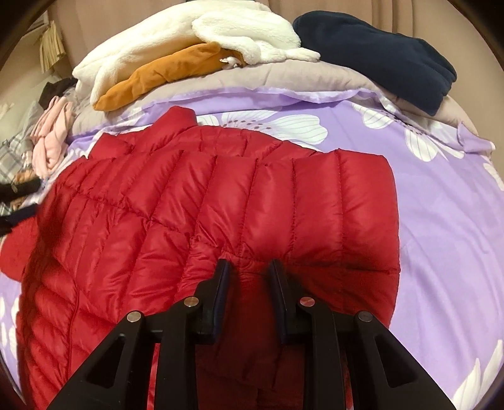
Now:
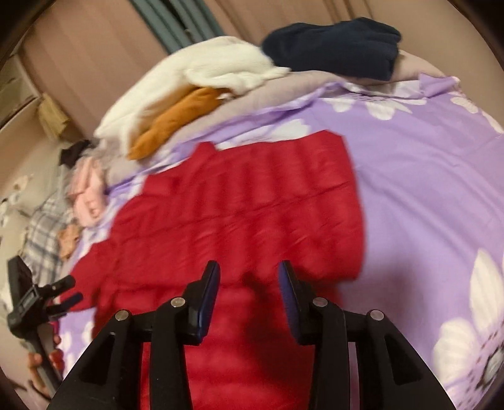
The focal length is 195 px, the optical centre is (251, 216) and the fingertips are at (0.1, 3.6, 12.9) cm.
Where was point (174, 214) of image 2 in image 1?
[114, 190]
